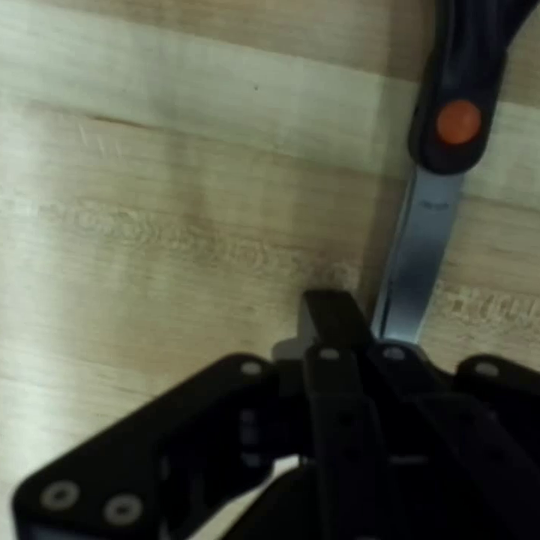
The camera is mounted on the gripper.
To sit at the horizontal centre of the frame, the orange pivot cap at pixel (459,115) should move left.
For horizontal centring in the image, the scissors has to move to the left.
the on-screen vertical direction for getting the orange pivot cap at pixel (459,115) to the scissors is up
